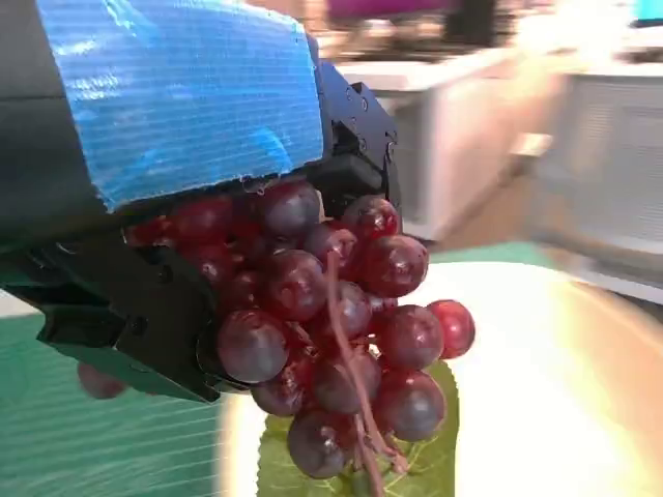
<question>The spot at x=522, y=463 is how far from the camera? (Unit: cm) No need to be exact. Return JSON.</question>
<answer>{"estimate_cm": 22}</answer>
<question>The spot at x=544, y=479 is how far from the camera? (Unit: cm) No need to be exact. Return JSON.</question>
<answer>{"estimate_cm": 21}</answer>
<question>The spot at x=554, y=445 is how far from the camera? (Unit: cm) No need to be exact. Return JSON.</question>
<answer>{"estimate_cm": 22}</answer>
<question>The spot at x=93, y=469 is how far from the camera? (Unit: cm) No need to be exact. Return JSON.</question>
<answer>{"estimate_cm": 23}</answer>
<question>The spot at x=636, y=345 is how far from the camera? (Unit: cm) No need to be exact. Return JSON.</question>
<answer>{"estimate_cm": 24}</answer>
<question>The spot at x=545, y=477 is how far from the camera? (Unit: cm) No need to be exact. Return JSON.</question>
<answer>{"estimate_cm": 21}</answer>
